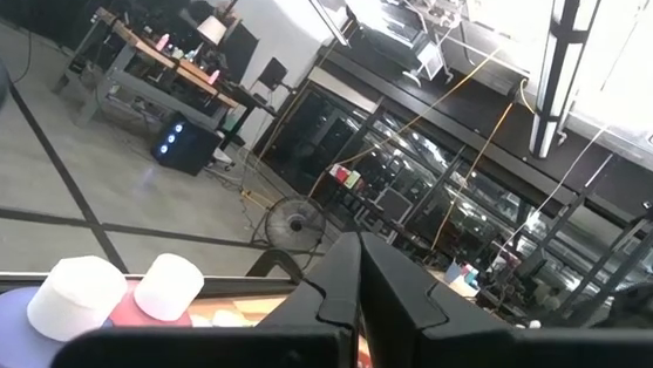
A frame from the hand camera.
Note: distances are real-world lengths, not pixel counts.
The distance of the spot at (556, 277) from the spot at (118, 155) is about 399 centimetres.
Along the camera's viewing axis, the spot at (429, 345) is 6 centimetres out.
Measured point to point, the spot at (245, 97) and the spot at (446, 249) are 256 centimetres apart.
